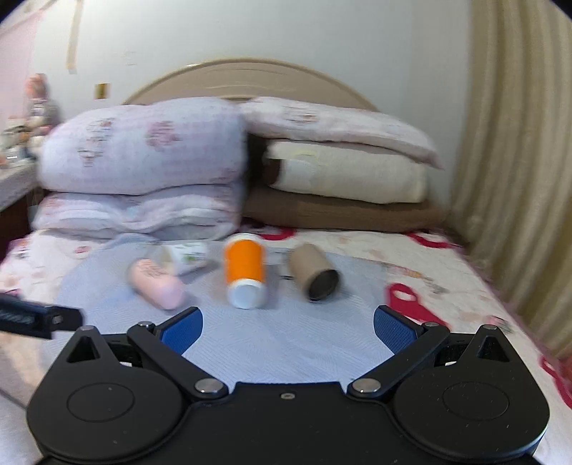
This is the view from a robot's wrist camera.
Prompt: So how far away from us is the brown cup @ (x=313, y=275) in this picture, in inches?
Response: It's about 17.5 in away.

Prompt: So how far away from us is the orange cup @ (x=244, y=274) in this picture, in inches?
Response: It's about 17.5 in away.

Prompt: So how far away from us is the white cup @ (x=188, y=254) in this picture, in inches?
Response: It's about 19.2 in away.

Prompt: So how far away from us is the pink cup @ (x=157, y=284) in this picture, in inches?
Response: It's about 15.7 in away.

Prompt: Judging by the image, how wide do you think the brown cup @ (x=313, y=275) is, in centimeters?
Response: That'd be about 7.4 cm.

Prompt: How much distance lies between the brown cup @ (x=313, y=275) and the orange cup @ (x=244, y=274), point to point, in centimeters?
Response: roughly 11.5 cm

